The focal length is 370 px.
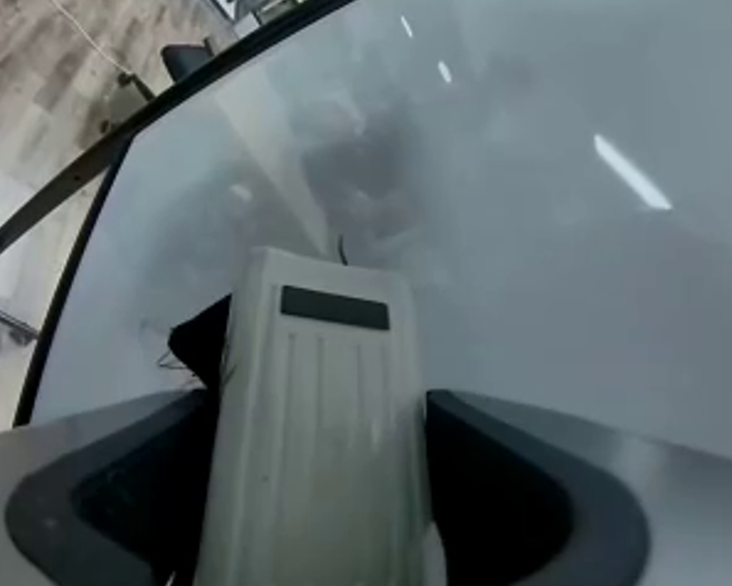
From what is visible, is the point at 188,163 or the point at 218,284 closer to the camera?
the point at 218,284

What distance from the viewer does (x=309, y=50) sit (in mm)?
286

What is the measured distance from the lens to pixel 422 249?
0.492 feet

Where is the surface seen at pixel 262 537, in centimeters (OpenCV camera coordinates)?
(-2.1, 5.5, 7.6)

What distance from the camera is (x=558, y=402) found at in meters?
0.109

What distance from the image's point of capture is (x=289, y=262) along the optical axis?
10.3 centimetres

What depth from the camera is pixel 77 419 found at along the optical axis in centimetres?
6.5

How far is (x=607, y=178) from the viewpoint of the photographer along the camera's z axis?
0.428ft

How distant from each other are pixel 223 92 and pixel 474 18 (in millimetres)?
253

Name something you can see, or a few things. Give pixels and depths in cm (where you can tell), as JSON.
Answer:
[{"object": "board", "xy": [703, 166]}, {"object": "eraser", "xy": [309, 486], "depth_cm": 8.4}]

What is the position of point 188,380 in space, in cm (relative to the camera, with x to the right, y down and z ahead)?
(-8.2, 4.4, 16.6)

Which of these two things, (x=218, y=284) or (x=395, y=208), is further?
(x=218, y=284)

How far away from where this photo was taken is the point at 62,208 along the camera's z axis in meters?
1.074

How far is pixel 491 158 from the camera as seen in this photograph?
156 millimetres

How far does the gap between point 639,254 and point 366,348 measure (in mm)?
97

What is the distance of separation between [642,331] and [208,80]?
17.47 inches

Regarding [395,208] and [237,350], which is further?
[395,208]

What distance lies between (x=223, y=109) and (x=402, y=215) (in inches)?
9.58
